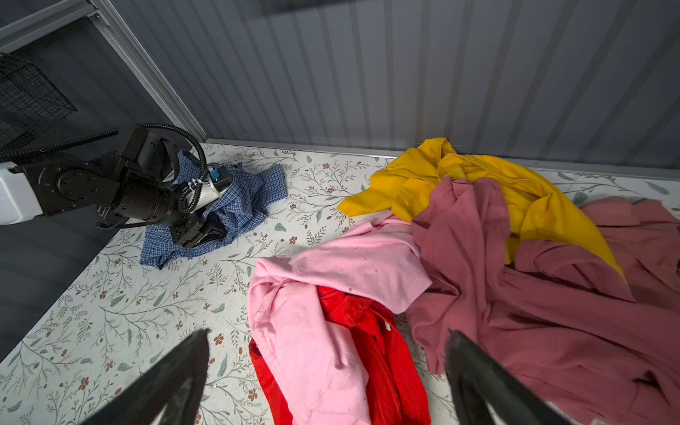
From the hand camera's perspective, the red garment at [395, 390] is offset from the gripper centerline by 23cm down.
To bring the tool in line with the cloth at [239, 208], nudge it left.
The left/right displacement of the light pink garment at [367, 264] relative to the tool tip is 5cm right.
In the pointing direction, the distance still to close between the jaws and the red garment at [395, 390] is 10cm.
Straight-line range from the fingertips to the yellow garment at [546, 216]: 36cm.
To be level with the cloth at [239, 208], the gripper must still advance 36cm.
To be in line with the red garment at [395, 390], the fingertips should slide 8cm right.
Measured from the camera, the light pink garment at [367, 264] is 31cm away.
